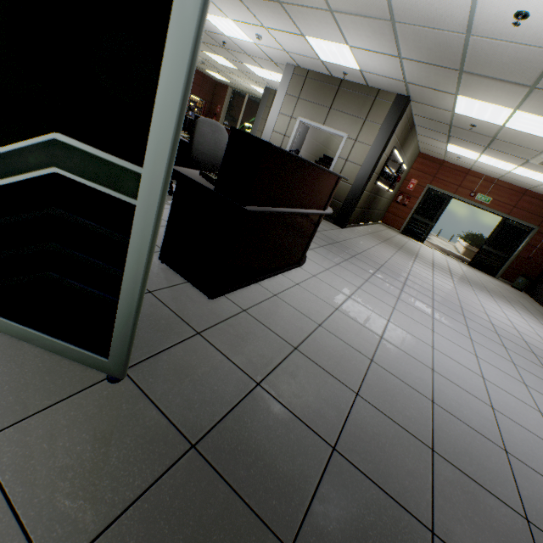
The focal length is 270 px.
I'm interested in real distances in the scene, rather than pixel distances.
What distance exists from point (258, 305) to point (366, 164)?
19.5 feet

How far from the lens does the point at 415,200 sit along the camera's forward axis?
1181cm

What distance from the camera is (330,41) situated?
5184 millimetres

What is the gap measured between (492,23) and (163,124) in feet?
14.2

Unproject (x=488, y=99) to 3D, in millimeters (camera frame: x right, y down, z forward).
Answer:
(3830, -3036, 4797)

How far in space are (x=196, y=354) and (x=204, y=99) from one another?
18.0 m

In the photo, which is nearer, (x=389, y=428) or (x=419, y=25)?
(x=389, y=428)

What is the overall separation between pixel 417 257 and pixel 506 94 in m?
4.35

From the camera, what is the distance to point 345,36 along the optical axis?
473 cm

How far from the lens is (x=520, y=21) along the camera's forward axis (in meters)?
2.90

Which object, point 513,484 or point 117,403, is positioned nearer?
point 117,403

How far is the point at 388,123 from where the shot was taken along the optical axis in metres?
6.44

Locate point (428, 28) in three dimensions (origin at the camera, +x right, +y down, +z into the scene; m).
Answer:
(2.11, -3.26, 3.64)

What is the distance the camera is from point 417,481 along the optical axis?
4.57 ft

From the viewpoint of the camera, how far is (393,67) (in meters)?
5.10

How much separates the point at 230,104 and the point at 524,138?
570 inches

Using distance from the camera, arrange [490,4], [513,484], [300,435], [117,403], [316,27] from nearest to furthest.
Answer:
[117,403]
[300,435]
[513,484]
[490,4]
[316,27]

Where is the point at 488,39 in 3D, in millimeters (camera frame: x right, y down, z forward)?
(2696, -2886, 3377)

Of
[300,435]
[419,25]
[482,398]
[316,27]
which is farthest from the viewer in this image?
[316,27]

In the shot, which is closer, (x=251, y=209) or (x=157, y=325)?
(x=157, y=325)

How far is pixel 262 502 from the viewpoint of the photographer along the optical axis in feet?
3.46

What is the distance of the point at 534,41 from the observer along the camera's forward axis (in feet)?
10.1

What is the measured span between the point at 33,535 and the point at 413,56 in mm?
6380
